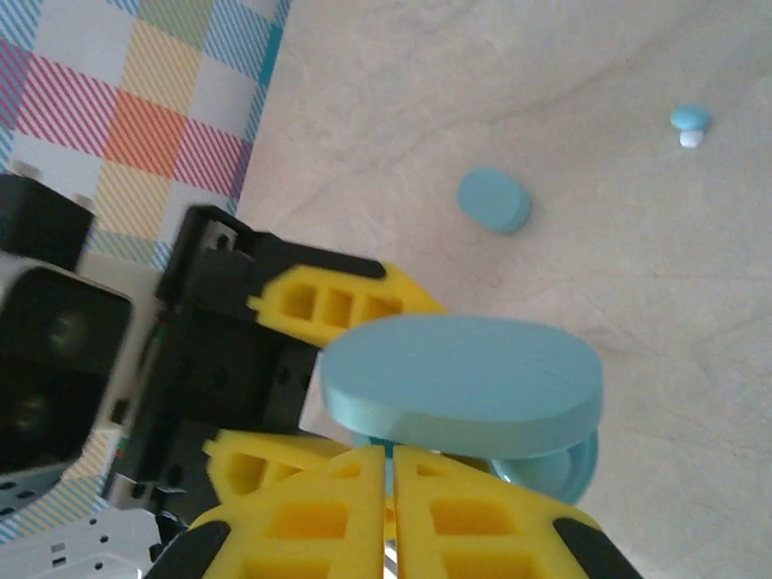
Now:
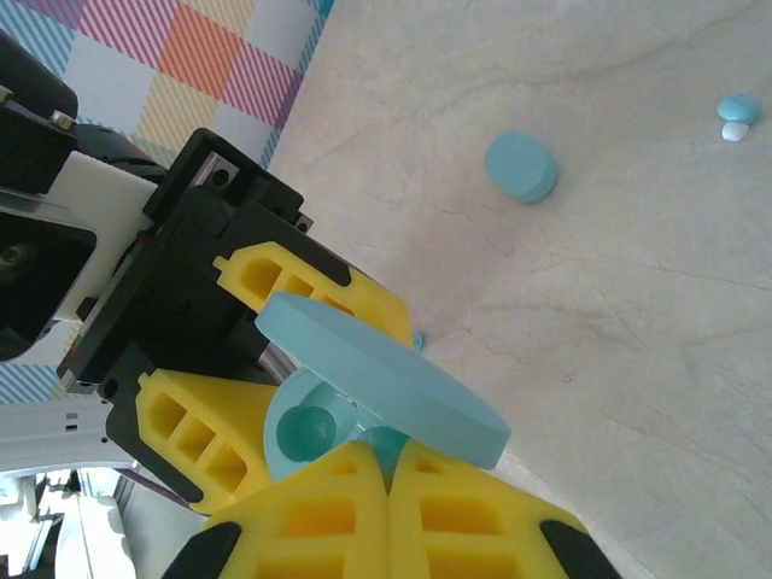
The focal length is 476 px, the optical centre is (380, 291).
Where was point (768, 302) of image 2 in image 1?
[763, 291]
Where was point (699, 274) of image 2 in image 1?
[690, 275]
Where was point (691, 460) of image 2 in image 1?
[729, 459]
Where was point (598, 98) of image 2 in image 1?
[554, 125]
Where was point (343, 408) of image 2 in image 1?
hidden
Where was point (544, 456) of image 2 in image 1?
hidden
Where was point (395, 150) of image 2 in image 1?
[361, 201]
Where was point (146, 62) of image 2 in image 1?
[92, 151]
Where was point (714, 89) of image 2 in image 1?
[662, 104]
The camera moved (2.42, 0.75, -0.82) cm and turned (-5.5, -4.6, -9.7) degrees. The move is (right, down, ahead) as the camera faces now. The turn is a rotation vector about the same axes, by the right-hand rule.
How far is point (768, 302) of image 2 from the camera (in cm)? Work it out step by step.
Match in image 1: (763, 291)
Lens distortion: small
With the camera's turn undone = (763, 291) rotated by (5.5, 4.6, 9.7) degrees = (827, 316)
Shift in x = 827 − 768 = 59 px
Pixels from centre = 827 − 380 = 447 px
Depth = (focal length × move right − pixels from centre × move ahead) ÷ shift = (476 × 2.42 − 447 × (-0.82)) ÷ 59 = (1151.92 − (-366.54)) ÷ 59 = 1518.46 ÷ 59 = 25.7 cm
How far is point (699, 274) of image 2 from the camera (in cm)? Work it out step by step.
Match in image 1: (690, 275)
Lens distortion: small
With the camera's turn undone = (690, 275) rotated by (5.5, 4.6, 9.7) degrees = (750, 286)
Shift in x = 750 − 699 = 51 px
Pixels from centre = 750 − 380 = 370 px
Depth = (focal length × move right − pixels from centre × move ahead) ÷ shift = (476 × 2.42 − 370 × (-0.82)) ÷ 51 = (1151.92 − (-303.4)) ÷ 51 = 1455.32 ÷ 51 = 28.5 cm
